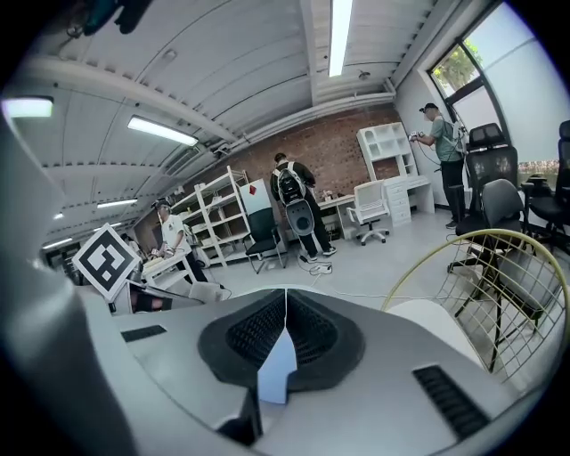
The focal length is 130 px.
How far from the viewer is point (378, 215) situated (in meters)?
1.591

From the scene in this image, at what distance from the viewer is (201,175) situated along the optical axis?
3.180 m

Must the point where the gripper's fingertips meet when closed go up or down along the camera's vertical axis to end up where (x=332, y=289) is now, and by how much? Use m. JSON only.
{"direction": "down", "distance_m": 0.591}

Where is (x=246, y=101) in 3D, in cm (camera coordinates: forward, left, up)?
(175.2, 68.3, 205.5)

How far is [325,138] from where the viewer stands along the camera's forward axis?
7.966 feet

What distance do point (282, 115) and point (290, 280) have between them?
3.165 meters

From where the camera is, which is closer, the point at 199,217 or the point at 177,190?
the point at 177,190

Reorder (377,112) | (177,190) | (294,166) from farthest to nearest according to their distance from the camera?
(177,190) → (377,112) → (294,166)

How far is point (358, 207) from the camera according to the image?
1696 millimetres

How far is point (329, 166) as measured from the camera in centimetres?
252.9

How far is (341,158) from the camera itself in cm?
244.2

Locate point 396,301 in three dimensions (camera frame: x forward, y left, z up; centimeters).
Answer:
(77.0, -83.1, -59.2)

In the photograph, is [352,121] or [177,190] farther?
[177,190]

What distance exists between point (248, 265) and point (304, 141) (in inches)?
107.75

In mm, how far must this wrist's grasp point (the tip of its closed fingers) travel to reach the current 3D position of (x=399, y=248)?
1889

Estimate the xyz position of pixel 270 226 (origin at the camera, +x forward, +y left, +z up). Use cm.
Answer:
(222.8, 27.8, -5.2)

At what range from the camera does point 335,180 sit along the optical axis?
2.551 meters

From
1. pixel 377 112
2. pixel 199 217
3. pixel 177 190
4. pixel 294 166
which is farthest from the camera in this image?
pixel 199 217

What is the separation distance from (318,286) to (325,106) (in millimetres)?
2854

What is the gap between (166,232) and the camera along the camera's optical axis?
58.01 inches

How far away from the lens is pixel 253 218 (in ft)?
7.552

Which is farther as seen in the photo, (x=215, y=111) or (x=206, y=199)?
(x=206, y=199)

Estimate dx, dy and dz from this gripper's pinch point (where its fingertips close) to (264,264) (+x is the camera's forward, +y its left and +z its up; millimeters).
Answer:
(2190, 380, -676)

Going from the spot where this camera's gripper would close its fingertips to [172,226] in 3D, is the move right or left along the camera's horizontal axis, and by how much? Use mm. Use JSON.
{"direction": "left", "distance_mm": 1507}

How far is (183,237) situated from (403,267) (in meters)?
2.593

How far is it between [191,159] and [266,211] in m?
2.123

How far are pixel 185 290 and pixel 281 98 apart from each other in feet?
12.851
